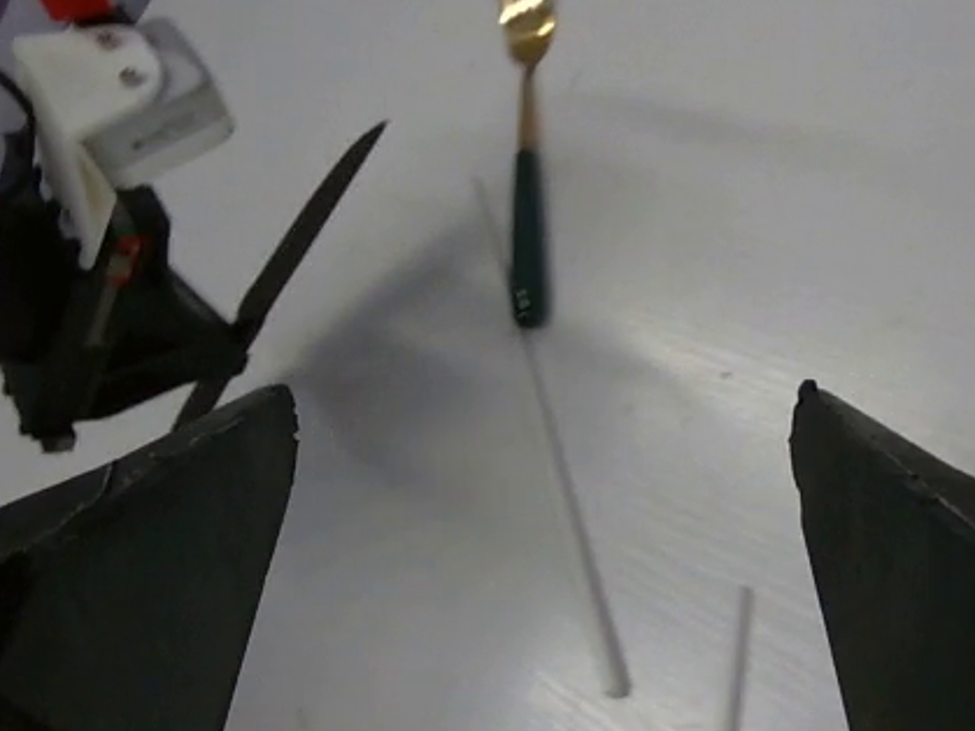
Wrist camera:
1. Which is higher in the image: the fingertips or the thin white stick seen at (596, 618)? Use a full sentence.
The fingertips are higher in the image.
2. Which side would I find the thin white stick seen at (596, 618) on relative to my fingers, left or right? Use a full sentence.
The thin white stick seen at (596, 618) lies to the gripper's right.
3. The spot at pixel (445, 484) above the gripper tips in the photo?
No.
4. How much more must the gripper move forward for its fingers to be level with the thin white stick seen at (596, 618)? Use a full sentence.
The gripper's remaining advance to be level with the thin white stick seen at (596, 618) is 0.040 m.
